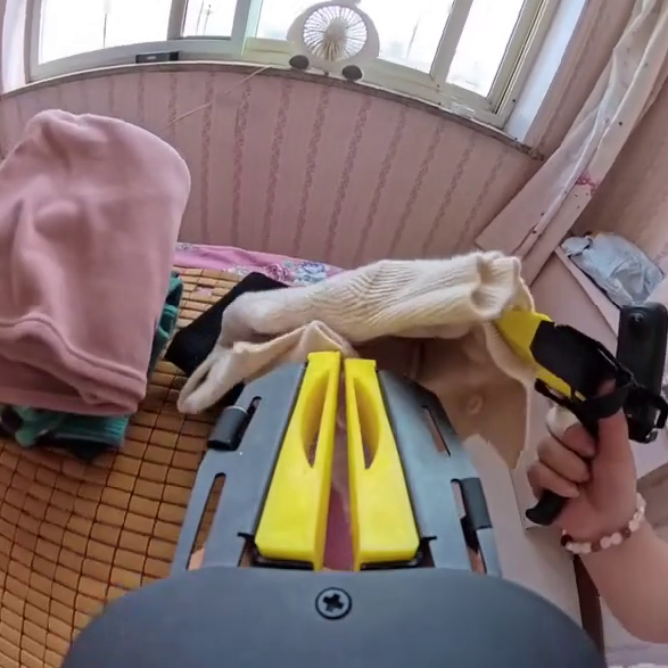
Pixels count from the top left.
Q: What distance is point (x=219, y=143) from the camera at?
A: about 90.1 cm
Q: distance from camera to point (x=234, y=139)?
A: about 89.4 cm
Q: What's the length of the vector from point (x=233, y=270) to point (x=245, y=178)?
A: about 61.9 cm
